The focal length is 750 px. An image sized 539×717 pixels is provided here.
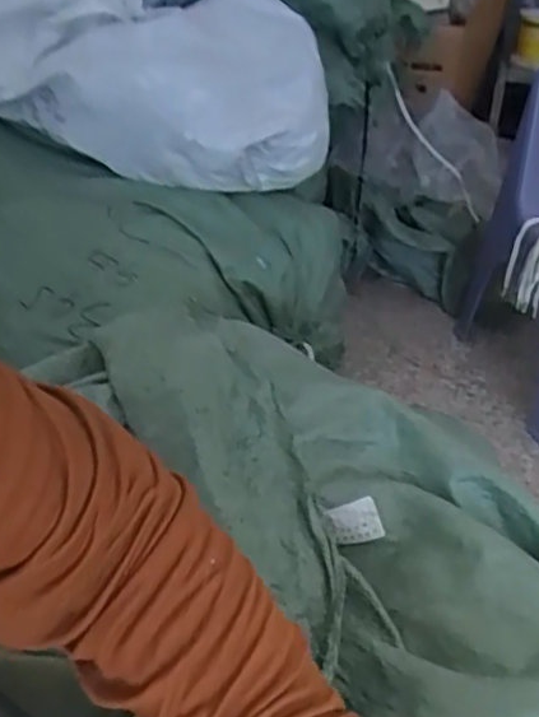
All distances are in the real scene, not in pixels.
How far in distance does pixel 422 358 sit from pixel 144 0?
0.801 m

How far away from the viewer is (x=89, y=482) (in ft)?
1.025

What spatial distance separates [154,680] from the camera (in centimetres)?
31.7

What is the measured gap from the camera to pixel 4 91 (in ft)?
3.836

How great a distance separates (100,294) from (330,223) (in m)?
0.414

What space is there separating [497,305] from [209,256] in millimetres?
665

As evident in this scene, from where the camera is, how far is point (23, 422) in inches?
11.54

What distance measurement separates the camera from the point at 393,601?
0.655m

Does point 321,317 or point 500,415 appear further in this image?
point 500,415

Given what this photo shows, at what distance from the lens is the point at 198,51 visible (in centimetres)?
112.2

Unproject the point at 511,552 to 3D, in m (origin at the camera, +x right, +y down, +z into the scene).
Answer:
(0.209, 0.167, 0.647)

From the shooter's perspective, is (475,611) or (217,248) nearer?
(475,611)

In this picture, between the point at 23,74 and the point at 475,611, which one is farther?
the point at 23,74

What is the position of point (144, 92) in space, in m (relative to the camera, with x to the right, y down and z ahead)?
(-0.187, -0.399, 1.114)

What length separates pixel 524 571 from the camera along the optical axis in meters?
0.635

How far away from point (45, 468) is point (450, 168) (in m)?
1.409

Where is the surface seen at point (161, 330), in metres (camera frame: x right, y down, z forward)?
(-0.112, -0.029, 0.777)

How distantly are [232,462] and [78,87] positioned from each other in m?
0.716

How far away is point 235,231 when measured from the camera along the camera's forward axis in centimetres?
113.2

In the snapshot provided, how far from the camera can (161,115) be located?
1.108 meters

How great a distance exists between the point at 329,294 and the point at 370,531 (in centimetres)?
56.3

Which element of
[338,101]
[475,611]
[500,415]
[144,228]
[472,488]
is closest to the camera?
[475,611]

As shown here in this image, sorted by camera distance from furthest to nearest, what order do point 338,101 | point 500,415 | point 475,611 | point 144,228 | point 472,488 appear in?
1. point 338,101
2. point 500,415
3. point 144,228
4. point 472,488
5. point 475,611
